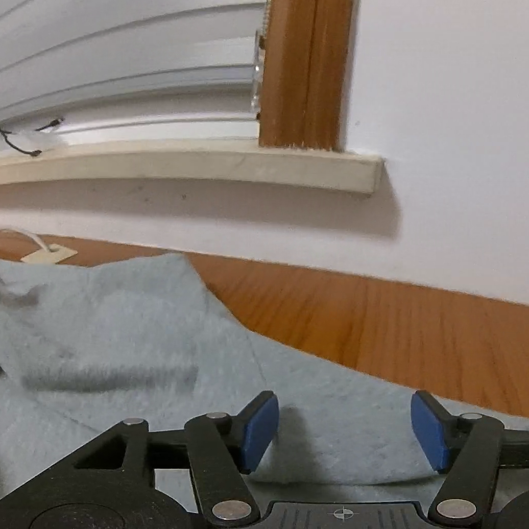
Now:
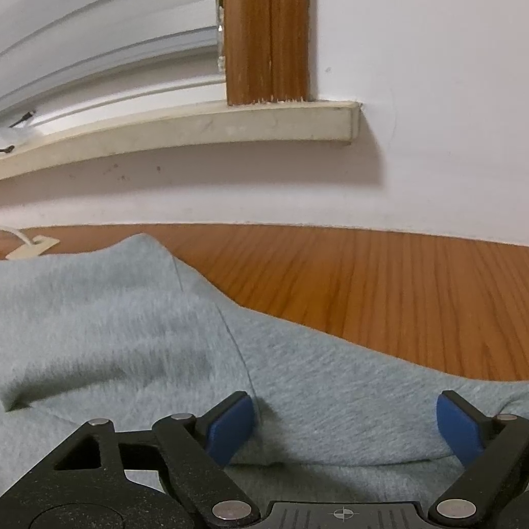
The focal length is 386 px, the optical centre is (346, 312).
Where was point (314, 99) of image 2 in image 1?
[342, 151]
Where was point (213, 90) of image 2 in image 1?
[244, 127]
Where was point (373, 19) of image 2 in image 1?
[403, 79]
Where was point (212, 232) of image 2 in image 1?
[230, 265]
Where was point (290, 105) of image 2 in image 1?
[319, 154]
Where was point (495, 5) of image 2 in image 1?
[515, 74]
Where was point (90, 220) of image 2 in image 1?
[108, 237]
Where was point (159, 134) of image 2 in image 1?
[191, 164]
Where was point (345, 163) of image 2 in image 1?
[363, 214]
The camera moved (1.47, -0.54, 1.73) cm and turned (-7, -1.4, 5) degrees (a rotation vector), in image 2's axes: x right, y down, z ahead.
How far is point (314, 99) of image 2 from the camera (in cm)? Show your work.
In image 1: (342, 151)
Lens distortion: too large to triangulate
Depth ≈ 27.4 cm
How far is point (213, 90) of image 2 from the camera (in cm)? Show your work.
In image 1: (244, 127)
Lens distortion: too large to triangulate
Depth ≈ 36.3 cm
